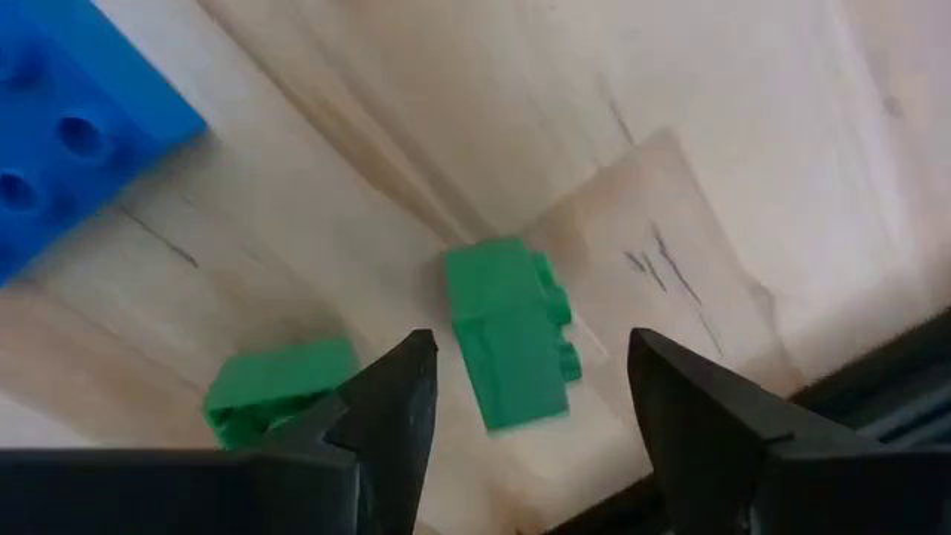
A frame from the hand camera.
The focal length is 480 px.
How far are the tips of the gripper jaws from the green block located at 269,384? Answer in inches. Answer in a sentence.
Measured at the fingertips, my distance to the green block located at 269,384 is 2.4 inches.
